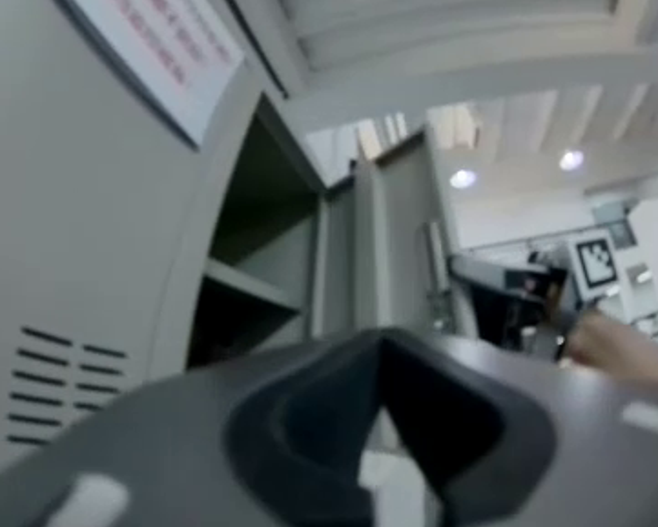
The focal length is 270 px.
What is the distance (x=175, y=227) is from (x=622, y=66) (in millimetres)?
1907

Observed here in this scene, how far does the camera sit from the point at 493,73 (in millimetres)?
945

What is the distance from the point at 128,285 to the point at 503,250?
6.87 meters

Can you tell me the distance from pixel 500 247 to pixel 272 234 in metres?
6.50

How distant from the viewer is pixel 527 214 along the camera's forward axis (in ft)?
17.52

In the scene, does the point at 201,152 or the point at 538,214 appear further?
the point at 538,214

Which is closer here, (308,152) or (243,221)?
(308,152)

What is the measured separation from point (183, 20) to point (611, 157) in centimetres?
796.4

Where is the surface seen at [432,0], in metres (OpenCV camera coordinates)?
(0.451, -1.215, 0.845)

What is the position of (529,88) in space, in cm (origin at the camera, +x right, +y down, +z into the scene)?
(100.9, -85.3, 96.5)

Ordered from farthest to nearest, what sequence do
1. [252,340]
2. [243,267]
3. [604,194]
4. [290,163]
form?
[604,194]
[243,267]
[252,340]
[290,163]

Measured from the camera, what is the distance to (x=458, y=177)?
5636mm

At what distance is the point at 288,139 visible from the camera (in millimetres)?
400

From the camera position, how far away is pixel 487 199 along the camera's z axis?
18.658 ft

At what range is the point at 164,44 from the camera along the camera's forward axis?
16.8 centimetres

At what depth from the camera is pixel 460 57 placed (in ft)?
3.17

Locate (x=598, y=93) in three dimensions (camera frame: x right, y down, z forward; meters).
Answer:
(4.874, -2.838, 2.863)

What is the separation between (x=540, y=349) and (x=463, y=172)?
20.810ft

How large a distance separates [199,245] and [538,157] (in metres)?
7.01

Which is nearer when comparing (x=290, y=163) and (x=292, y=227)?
(x=290, y=163)

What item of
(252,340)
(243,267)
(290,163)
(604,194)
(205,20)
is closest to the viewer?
(205,20)

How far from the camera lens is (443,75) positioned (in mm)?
1010

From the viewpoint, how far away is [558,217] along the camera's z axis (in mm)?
5019
